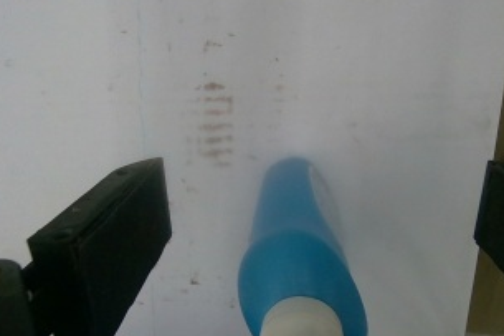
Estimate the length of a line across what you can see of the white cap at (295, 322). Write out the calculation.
True size ~ 2.8 cm
Opposite edges: (263, 322), (339, 322)
Apparent size = 339 - 263 = 76 px
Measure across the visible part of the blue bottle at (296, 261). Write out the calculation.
True size ~ 4.8 cm
Opposite edges: (238, 281), (340, 248)
Apparent size = sqrt((340 - 238)**2 + (281 - 248)**2) = 107 px
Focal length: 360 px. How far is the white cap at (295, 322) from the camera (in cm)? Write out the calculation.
Distance = focal length * true size / apparent size = 360 * 2.8 / 76 = 13.3 cm
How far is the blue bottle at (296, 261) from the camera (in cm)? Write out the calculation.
Distance = focal length * true size / apparent size = 360 * 4.8 / 107 = 16.1 cm
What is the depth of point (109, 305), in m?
0.070
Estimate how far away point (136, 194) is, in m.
0.081
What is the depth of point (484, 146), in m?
0.302
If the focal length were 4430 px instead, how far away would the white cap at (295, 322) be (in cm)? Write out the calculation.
Distance = focal length * true size / apparent size = 4430 * 2.8 / 76 = 163.2 cm
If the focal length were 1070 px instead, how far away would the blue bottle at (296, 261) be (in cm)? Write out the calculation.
Distance = focal length * true size / apparent size = 1070 * 4.8 / 107 = 48.0 cm
